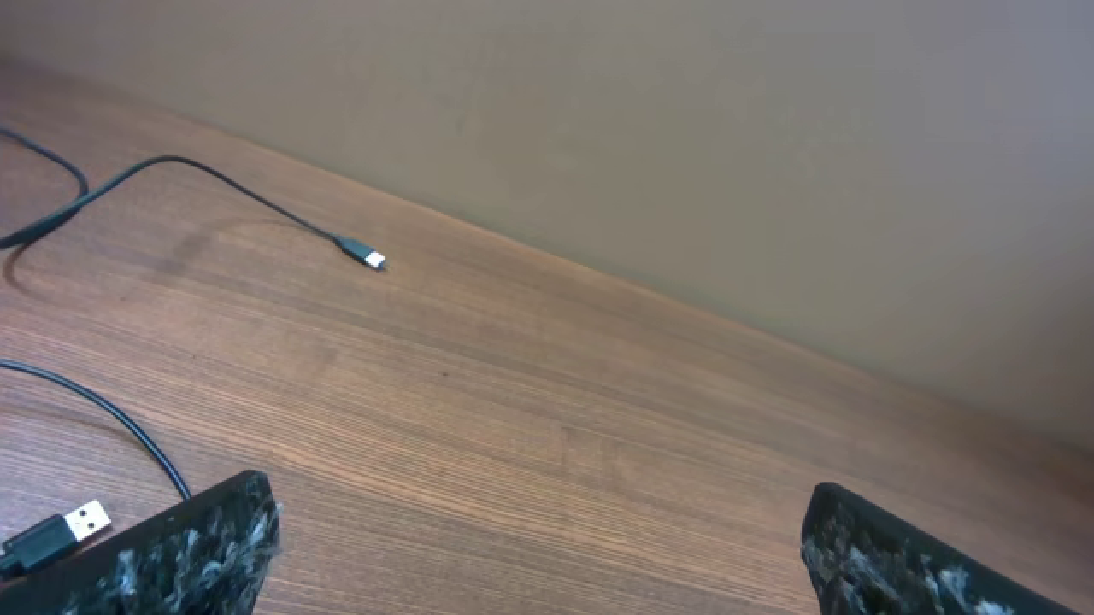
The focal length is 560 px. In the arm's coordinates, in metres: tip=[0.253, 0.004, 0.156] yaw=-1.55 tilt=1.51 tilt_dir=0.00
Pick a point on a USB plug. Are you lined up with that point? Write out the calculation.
USB plug: pixel (72, 523)
Where the gripper would land, going straight down: below the image
Offset right in the image ~ -0.140 m
Offset up in the image ~ 0.082 m
Image right, in the arm's axes = (cos(yaw), sin(yaw)) = (cos(-1.55), sin(-1.55)) = (0.021, -1.000)
Image up, in the arm's axes = (-sin(yaw), cos(yaw)) = (1.000, 0.021)
Move = offset right * image right + offset up * image up = -0.140 * (0.021, -1.000) + 0.082 * (1.000, 0.021) = (0.079, 0.142) m
New position = tip + move = (0.253, 0.004) + (0.079, 0.142) = (0.332, 0.146) m
Length of the move = sqrt(0.079**2 + 0.142**2) = 0.162 m
Lined up (within 0.02 m)? 0.162 >= 0.02, so no
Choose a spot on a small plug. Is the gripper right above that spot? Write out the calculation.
Small plug: pixel (366, 257)
Where the gripper would land, going straight down: below the image
Offset right in the image ~ -0.103 m
Offset up in the image ~ 0.365 m
Image right, in the arm's axes = (cos(yaw), sin(yaw)) = (cos(-1.55), sin(-1.55)) = (0.021, -1.000)
Image up, in the arm's axes = (-sin(yaw), cos(yaw)) = (1.000, 0.021)
Move = offset right * image right + offset up * image up = -0.103 * (0.021, -1.000) + 0.365 * (1.000, 0.021) = (0.363, 0.111) m
New position = tip + move = (0.253, 0.004) + (0.363, 0.111) = (0.616, 0.115) m
Length of the move = sqrt(0.363**2 + 0.111**2) = 0.380 m
Lined up (within 0.02 m)? 0.380 >= 0.02, so no
